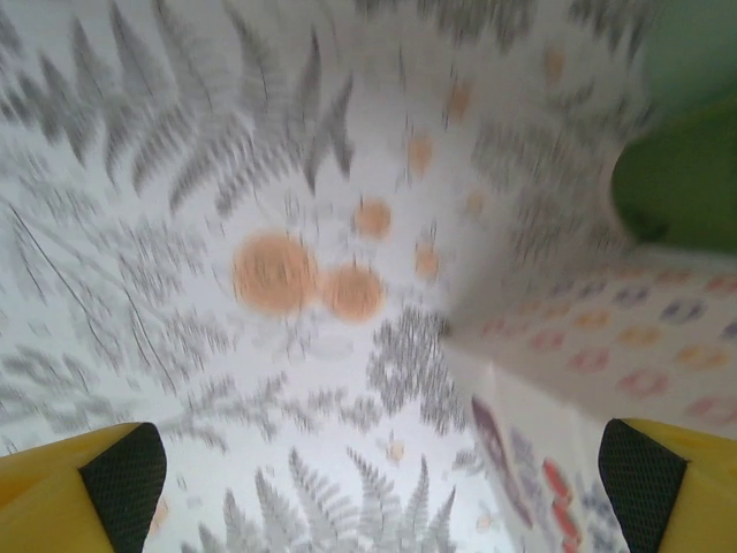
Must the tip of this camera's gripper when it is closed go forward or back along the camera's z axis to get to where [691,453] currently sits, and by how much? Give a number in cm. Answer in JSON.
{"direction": "back", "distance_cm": 2.0}

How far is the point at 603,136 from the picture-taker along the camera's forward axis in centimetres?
26.1

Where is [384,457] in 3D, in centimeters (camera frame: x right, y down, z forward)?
(0.6, 9.9, 24.4)

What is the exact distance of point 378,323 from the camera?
0.781 ft

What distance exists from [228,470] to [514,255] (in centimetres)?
19.0

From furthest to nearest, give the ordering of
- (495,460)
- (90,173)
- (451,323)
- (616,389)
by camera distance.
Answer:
(451,323)
(495,460)
(90,173)
(616,389)

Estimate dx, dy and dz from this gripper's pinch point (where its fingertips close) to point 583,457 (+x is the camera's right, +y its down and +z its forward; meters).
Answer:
(0.067, 0.024, 0.051)

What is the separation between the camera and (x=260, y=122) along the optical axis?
217 mm

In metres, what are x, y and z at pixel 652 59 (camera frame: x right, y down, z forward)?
(0.165, -0.128, 0.261)

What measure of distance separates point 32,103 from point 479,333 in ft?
0.768

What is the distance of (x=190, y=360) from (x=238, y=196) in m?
0.083

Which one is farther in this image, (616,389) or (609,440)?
(616,389)

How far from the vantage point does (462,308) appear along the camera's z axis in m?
0.248

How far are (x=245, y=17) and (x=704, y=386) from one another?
0.235m

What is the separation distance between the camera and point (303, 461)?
0.768 feet

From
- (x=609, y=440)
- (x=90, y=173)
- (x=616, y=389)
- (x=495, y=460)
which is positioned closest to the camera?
(x=609, y=440)

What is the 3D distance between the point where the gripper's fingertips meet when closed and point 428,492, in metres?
0.183

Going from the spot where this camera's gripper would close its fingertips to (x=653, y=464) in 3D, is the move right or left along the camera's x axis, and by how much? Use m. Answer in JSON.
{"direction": "right", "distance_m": 0.047}

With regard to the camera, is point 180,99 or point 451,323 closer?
point 180,99

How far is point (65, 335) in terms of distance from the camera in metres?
0.204

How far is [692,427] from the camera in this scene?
0.373ft

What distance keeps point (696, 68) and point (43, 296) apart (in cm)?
34.9

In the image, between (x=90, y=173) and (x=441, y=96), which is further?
(x=441, y=96)

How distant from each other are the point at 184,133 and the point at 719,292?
23.7 centimetres

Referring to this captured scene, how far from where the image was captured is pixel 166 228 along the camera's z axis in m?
0.211

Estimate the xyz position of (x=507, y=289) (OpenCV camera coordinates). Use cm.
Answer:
(7.6, 0.7, 25.4)

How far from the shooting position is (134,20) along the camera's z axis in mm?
201
